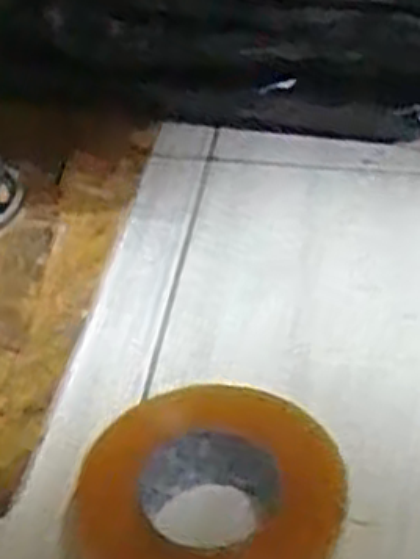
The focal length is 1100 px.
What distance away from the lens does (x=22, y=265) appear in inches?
30.98

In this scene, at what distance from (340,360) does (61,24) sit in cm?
35.4

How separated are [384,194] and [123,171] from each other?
20.7 centimetres

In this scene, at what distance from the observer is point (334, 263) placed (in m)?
0.80

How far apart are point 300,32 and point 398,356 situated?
0.28 m

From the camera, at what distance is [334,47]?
0.87 metres

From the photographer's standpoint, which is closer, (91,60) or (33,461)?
(33,461)

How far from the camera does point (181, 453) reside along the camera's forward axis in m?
0.62

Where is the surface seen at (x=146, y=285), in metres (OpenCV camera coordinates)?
(-0.047, 0.005, 0.813)

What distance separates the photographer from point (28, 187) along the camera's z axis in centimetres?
85.9

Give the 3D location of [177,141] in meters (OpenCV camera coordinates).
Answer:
(-0.026, -0.112, 0.902)

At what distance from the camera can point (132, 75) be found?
0.90 metres

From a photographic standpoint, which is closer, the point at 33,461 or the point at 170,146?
the point at 33,461

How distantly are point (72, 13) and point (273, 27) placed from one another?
0.16 m

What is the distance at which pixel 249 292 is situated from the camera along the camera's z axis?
2.605ft

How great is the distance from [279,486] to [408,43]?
41.3 cm

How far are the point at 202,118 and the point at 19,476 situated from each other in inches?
14.57

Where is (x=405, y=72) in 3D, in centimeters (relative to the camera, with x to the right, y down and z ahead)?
(15.4, -16.3, 87.0)

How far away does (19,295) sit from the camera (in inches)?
30.16

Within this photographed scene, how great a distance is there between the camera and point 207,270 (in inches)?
32.13
